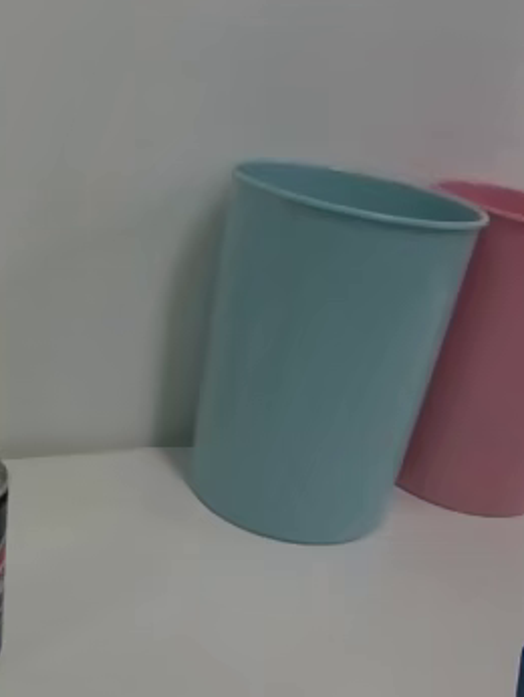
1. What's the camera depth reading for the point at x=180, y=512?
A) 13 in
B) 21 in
B) 21 in
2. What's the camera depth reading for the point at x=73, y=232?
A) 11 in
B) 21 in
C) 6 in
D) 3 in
B) 21 in
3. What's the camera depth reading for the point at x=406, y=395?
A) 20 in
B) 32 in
A) 20 in
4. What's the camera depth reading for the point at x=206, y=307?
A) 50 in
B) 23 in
B) 23 in
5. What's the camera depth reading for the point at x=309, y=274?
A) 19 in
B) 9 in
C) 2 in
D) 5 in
A) 19 in
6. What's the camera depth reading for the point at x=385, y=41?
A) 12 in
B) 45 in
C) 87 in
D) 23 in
D) 23 in
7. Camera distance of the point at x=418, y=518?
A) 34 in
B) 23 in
B) 23 in
